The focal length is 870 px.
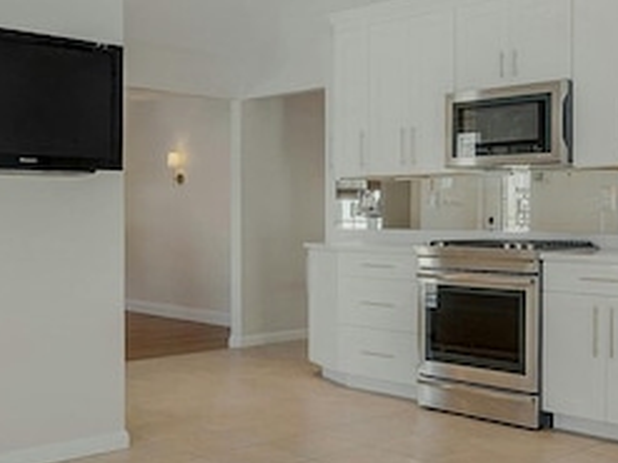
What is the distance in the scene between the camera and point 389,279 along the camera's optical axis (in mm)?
5656

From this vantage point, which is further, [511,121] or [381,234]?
[381,234]

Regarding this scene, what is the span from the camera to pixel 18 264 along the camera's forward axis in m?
3.89

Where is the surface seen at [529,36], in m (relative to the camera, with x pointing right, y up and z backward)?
(1.28, 1.13, -5.17)

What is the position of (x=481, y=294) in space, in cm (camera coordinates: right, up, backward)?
(98, -36, -501)

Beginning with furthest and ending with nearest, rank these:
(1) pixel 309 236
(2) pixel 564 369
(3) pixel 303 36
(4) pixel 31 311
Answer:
1. (1) pixel 309 236
2. (3) pixel 303 36
3. (2) pixel 564 369
4. (4) pixel 31 311

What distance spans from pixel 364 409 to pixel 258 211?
3062 mm

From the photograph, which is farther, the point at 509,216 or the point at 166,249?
the point at 166,249

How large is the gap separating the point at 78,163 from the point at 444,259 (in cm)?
230

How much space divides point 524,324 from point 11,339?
2686 mm

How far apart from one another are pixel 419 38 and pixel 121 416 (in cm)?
308

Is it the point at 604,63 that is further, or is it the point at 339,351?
the point at 339,351

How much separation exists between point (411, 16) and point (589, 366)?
2.54 metres

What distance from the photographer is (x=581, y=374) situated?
462 cm

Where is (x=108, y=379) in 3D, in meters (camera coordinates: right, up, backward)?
(-0.99, -0.73, -4.23)

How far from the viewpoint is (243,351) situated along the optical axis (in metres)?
7.52

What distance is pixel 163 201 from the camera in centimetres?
978

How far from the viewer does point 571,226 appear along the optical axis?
5.29m

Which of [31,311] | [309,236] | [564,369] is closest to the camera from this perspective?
[31,311]

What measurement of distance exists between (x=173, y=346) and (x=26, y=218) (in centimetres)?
396

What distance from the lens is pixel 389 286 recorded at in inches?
222

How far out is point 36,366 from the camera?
3958 mm

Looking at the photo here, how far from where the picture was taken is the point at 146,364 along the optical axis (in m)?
6.82
